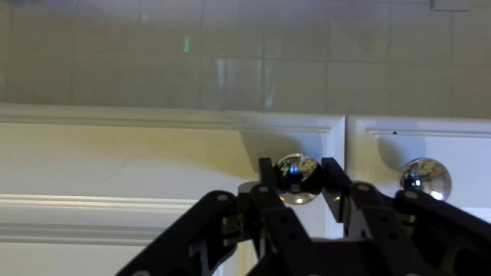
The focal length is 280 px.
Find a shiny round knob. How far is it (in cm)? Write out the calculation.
Position in the image: (425, 175)
Endpoints: (402, 169), (451, 184)
Apparent span = √((451 - 402)² + (184 - 169)²) = 51 px
Actual span ≈ 3.2 cm
Distance = focal length · actual span / apparent span = 280 · 3.2 / 51 = 17.6 cm
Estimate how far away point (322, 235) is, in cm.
19.3
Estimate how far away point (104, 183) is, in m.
0.190
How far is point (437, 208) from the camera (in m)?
0.109
